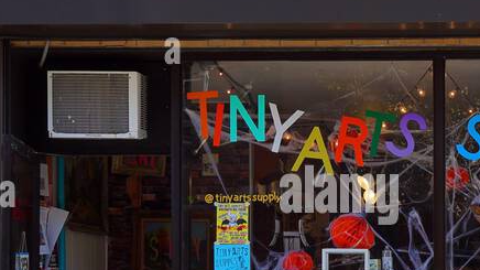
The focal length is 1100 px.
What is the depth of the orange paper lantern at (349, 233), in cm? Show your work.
Endpoints: (328, 231), (374, 232)
Physical size ≈ 31.2 cm
Apparent size = √((374 − 328)² + (232 − 231)²) = 46 px
Distance = focal length × physical size ÷ apparent size = 1100 × 31.2 ÷ 46 = 746.1 cm
